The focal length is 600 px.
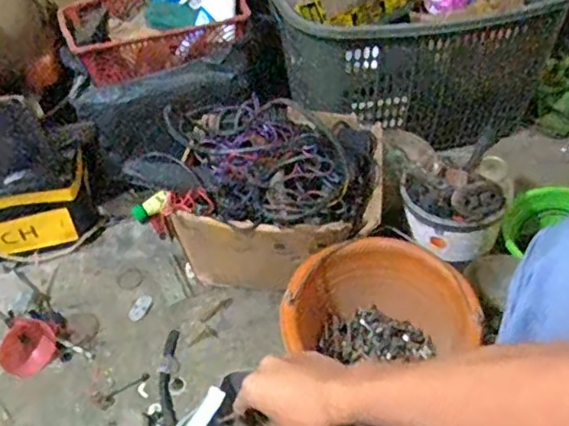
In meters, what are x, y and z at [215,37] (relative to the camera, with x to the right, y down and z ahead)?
(-0.125, -0.318, 1.078)

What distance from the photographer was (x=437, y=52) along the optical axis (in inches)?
41.27

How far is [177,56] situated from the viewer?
1.07 meters

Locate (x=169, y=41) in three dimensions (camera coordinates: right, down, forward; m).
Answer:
(-0.205, -0.306, 1.067)

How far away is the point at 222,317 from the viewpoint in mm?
981

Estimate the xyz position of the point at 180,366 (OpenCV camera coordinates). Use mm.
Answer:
(-157, 231, 922)

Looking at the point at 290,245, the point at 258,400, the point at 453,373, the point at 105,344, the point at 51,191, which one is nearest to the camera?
the point at 453,373

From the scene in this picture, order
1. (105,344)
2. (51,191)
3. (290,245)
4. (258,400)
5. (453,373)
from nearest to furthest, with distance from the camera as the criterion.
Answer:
(453,373), (258,400), (290,245), (105,344), (51,191)

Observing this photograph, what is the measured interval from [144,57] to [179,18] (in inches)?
4.53

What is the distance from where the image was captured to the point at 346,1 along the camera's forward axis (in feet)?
3.44

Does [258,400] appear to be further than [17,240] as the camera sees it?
No

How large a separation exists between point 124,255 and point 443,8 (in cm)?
73.1

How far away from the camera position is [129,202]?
44.54 inches

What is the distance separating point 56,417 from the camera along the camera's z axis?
0.89 metres

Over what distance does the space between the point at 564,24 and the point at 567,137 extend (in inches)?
9.10

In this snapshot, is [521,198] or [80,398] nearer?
[80,398]

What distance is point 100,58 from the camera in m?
1.08

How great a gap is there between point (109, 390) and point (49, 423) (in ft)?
0.30

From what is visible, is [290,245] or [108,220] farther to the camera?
[108,220]

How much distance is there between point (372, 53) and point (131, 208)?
0.53 meters

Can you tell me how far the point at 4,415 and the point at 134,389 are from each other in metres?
0.19

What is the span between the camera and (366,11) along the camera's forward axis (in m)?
1.07

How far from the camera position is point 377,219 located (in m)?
0.87
